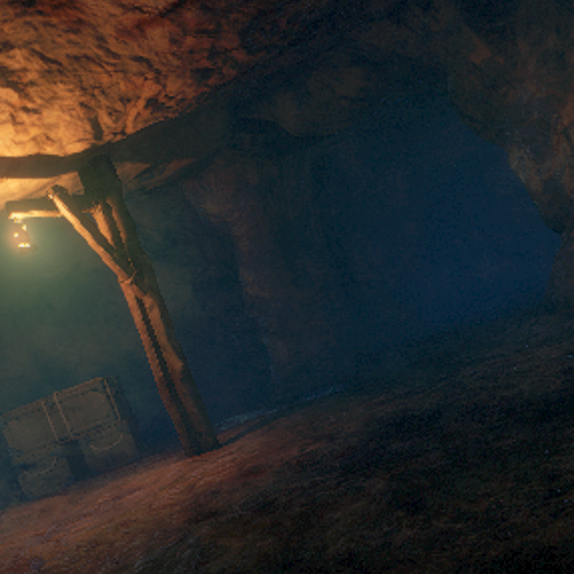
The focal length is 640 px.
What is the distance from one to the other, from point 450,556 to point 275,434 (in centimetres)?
616

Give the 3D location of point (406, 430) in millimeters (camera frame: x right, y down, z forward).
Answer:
(1239, 1506, 6426)

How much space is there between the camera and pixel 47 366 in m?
16.4

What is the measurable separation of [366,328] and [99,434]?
253 inches

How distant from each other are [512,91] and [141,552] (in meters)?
8.68

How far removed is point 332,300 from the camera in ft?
46.9

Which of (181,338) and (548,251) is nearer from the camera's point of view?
(181,338)

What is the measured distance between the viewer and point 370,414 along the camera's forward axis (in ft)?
25.4

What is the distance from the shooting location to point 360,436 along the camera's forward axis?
272 inches

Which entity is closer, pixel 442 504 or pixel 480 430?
pixel 442 504

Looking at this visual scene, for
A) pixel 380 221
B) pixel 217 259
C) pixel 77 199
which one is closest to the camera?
pixel 77 199

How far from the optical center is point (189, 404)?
31.9 feet

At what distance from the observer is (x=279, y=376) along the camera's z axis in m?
13.5

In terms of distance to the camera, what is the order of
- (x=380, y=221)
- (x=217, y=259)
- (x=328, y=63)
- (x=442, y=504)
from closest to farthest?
(x=442, y=504)
(x=328, y=63)
(x=217, y=259)
(x=380, y=221)

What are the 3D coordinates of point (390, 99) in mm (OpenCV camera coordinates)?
(1953, -3359, 12595)

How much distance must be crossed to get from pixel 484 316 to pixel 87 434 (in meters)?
9.07

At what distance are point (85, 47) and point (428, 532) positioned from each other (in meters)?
6.67

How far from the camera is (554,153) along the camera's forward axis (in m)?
10.2

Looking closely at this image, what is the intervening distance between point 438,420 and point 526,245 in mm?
14369

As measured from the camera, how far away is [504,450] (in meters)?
4.40

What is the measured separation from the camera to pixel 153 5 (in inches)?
281

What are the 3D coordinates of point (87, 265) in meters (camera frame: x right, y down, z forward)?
(-4.64, -0.36, 15.48)
